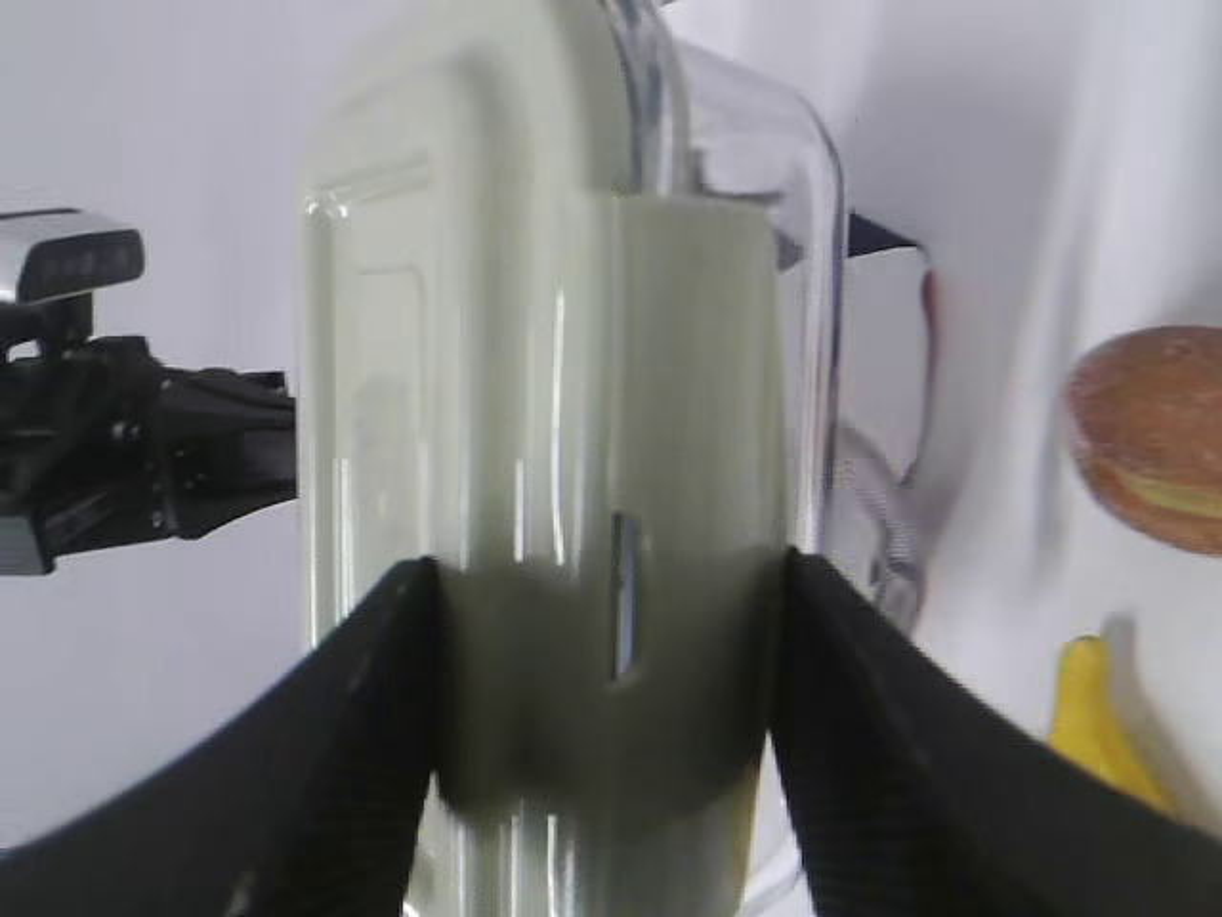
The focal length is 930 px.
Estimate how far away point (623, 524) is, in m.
0.088
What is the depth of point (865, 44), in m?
0.475
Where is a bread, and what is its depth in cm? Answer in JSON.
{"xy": [1142, 396], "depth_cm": 26.4}
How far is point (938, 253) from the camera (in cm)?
42.0
